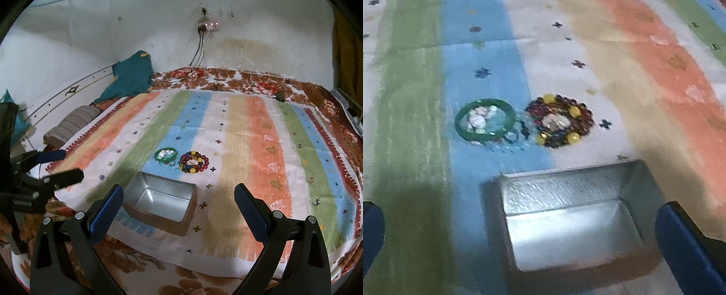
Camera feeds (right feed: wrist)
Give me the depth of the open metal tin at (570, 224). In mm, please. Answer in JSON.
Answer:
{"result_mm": 329}
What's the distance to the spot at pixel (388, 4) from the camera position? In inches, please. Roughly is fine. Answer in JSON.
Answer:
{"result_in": 21}
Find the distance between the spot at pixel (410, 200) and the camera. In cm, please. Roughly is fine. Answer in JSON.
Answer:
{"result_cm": 32}
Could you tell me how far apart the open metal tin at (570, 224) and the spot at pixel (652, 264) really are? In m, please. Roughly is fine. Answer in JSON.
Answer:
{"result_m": 0.09}
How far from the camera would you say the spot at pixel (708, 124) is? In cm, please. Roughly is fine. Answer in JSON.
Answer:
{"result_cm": 46}
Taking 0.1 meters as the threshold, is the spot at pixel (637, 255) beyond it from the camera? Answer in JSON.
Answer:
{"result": true}
